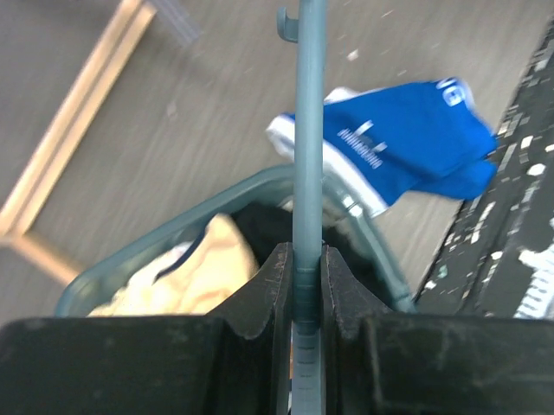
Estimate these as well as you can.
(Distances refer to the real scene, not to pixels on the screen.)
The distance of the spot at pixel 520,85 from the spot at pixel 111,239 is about 540 millimeters.
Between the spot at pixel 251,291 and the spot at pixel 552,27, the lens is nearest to the spot at pixel 251,291.
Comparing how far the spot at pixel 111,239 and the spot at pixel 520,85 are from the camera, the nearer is the spot at pixel 520,85.
